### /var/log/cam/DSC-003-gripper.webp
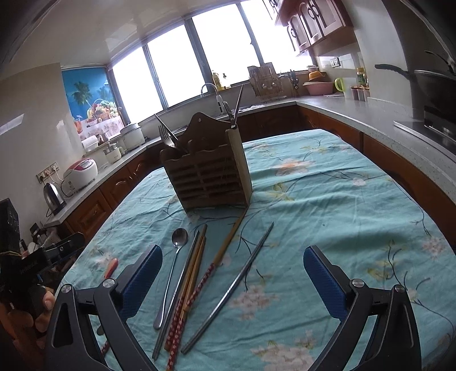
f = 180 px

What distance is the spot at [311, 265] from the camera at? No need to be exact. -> 4 in
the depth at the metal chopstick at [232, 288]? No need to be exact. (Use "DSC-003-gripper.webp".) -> 7 in
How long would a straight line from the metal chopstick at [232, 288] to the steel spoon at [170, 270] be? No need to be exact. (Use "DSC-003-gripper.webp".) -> 4 in
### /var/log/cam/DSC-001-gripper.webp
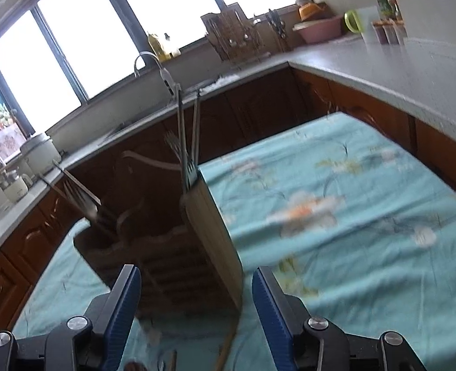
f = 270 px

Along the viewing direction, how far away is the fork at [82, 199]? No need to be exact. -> 11 in
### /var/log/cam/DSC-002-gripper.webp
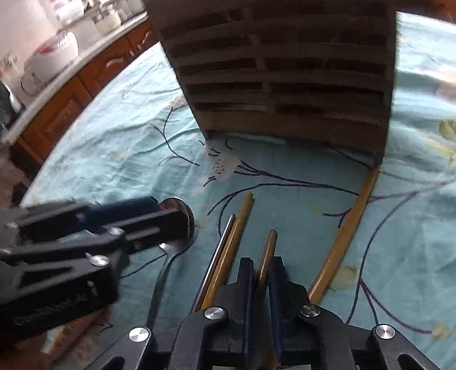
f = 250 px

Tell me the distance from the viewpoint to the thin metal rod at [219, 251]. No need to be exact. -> 5 in
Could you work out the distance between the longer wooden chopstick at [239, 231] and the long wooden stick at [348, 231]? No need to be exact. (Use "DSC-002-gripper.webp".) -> 2 in
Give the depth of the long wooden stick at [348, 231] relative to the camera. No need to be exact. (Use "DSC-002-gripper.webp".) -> 4 in
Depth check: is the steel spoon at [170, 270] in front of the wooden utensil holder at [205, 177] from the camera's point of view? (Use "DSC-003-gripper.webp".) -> yes
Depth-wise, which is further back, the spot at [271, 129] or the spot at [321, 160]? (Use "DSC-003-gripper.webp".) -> the spot at [271, 129]
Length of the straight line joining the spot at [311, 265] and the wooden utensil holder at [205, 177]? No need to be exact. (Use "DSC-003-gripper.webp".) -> 9 in
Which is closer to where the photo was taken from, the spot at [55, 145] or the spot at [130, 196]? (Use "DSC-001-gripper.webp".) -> the spot at [130, 196]
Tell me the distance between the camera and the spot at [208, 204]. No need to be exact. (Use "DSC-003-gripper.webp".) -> 13 in
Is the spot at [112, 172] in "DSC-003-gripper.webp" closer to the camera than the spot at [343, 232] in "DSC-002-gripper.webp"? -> no
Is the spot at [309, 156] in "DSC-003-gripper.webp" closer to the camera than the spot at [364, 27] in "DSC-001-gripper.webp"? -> yes
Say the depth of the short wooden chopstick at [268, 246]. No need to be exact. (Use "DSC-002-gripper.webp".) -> 5 in
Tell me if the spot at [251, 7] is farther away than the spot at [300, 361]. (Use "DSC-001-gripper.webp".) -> yes
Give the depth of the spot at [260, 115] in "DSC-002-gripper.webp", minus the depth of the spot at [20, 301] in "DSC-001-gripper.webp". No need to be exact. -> -26 in
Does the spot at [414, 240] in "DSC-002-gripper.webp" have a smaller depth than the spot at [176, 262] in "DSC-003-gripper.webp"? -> yes
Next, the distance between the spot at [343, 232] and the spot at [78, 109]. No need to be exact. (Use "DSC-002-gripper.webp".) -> 42 in
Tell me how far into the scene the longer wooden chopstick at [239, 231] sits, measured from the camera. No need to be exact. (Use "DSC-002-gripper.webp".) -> 5 in
